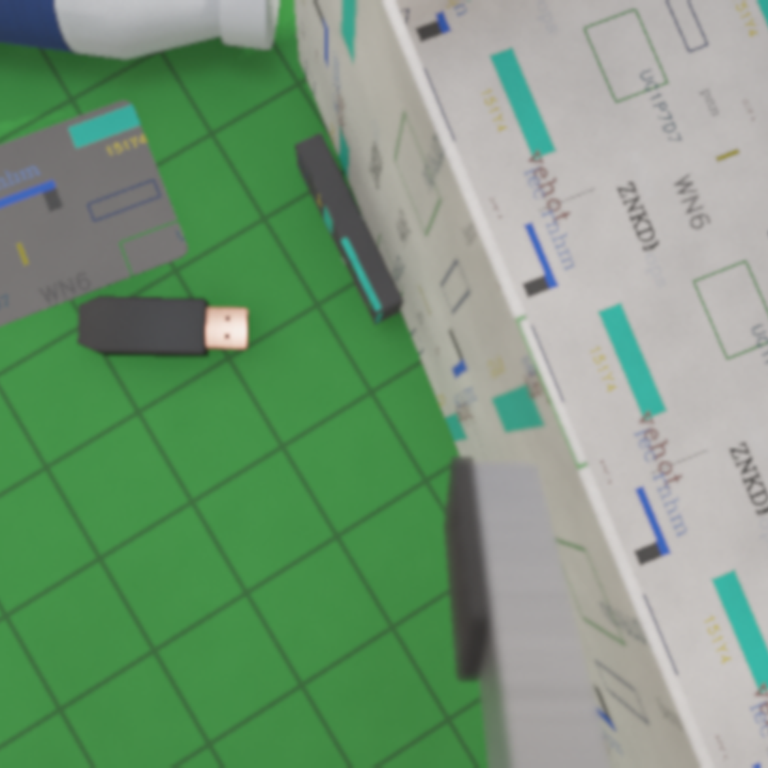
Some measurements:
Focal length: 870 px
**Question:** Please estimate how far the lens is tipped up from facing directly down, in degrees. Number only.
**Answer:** 6

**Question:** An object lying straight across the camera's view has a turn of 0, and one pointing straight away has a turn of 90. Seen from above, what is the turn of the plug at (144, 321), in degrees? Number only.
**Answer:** 1

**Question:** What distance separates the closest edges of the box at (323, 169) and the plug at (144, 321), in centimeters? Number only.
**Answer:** 3.4

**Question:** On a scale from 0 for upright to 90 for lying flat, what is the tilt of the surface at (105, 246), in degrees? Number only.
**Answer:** 90

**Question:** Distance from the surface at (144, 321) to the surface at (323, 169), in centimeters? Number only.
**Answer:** 7.0

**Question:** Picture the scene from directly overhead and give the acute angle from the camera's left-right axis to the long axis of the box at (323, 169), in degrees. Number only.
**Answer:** 64

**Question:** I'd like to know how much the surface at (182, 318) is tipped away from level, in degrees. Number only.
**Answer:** 0

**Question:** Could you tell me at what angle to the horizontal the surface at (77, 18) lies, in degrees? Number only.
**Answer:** 62

